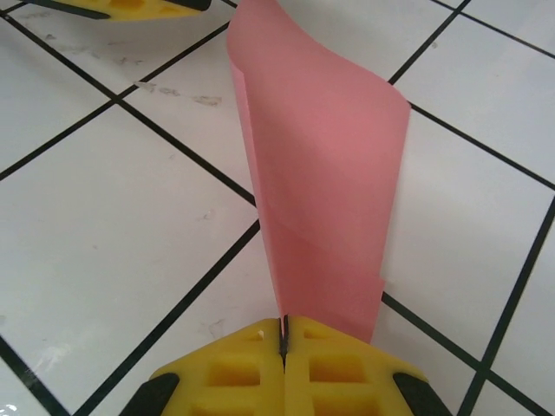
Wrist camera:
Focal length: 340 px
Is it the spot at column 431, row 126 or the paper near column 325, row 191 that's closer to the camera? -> The paper near column 325, row 191
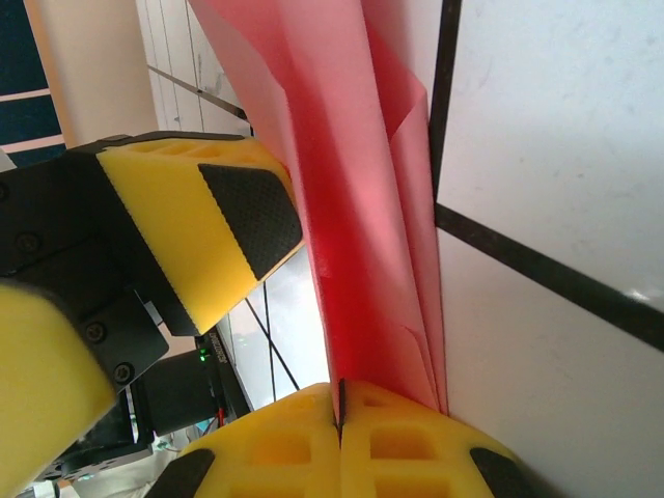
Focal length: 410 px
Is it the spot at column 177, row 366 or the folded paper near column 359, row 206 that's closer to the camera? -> The folded paper near column 359, row 206
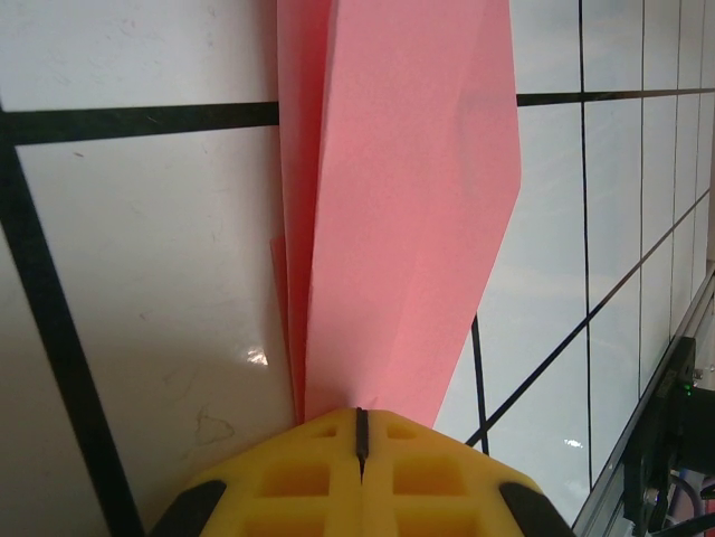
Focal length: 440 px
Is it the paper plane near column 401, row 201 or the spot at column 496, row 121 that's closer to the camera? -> The paper plane near column 401, row 201
